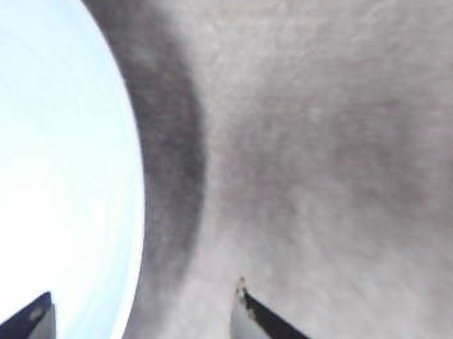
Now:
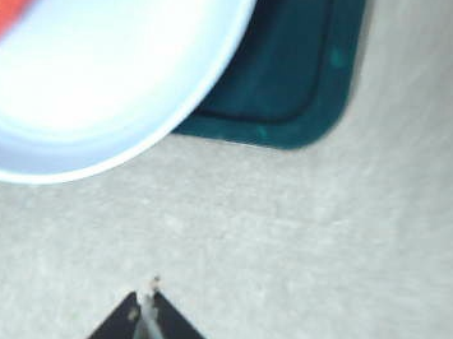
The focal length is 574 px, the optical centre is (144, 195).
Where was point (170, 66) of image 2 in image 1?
out of view
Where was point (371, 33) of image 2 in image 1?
out of view
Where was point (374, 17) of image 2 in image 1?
out of view
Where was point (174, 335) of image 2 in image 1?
on the gripper
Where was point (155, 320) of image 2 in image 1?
on the gripper
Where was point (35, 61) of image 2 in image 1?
out of view
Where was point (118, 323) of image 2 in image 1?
on the gripper
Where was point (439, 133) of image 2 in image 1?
out of view
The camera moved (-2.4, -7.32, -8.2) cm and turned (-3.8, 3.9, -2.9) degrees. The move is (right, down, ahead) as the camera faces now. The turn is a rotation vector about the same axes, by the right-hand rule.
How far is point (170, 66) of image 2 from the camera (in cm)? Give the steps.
Same point in image 1: out of view, so can't triangulate
Estimated depth ≈ 25.5 cm
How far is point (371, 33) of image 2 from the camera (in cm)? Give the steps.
Same point in image 1: out of view, so can't triangulate
Estimated depth ≈ 23.6 cm
